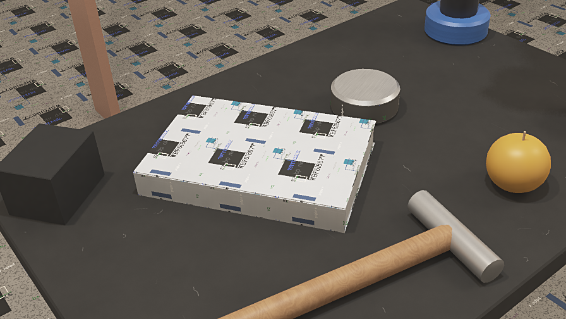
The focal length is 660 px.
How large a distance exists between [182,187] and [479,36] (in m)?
0.512

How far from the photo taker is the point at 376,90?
79.8 cm

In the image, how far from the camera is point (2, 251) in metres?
1.832

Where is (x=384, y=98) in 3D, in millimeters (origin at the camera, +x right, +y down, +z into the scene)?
(121, -73, 784)

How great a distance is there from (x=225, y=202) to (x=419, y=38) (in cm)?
45.6

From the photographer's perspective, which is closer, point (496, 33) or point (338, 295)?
point (338, 295)

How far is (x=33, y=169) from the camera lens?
0.655m

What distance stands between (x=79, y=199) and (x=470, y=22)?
1.931 feet

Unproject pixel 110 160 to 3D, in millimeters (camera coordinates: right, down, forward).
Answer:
(-201, 1, 765)

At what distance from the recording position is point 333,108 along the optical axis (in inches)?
32.05

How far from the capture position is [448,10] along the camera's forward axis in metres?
0.946

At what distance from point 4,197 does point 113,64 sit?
2.075 m

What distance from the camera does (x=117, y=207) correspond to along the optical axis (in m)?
0.698

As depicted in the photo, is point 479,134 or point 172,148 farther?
point 479,134

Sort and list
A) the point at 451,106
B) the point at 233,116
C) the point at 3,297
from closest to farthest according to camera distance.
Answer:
the point at 233,116
the point at 451,106
the point at 3,297

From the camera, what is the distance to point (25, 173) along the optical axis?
650 mm

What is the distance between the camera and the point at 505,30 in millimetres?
2771
